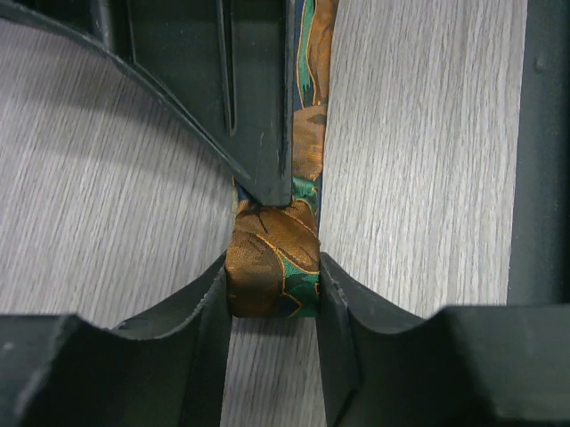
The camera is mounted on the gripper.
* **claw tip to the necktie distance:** 0.027 m.
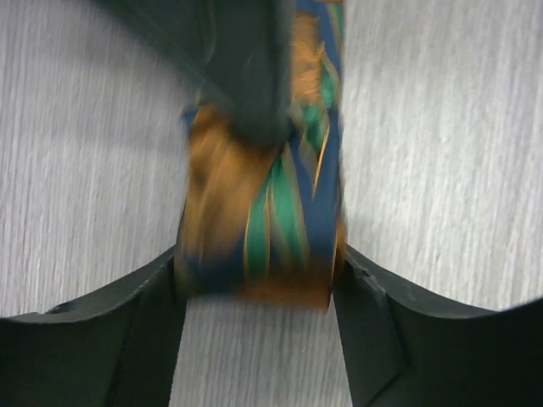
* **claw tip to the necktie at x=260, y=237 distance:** 0.050 m.
